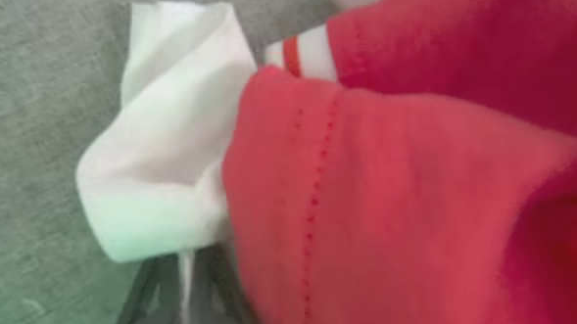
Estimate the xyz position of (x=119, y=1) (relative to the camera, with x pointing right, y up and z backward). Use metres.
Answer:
(-0.039, 0.037, -0.105)

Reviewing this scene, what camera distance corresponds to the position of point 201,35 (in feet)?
0.320

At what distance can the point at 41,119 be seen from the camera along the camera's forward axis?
95 mm

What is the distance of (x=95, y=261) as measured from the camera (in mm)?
96

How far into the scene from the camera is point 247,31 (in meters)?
0.118

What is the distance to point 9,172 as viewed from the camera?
0.091m

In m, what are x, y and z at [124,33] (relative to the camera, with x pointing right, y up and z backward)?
(-0.037, 0.030, -0.105)

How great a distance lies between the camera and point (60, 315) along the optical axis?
9.2cm

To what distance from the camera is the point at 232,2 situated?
0.384ft

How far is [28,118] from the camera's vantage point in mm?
94

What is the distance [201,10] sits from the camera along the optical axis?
10.0 cm
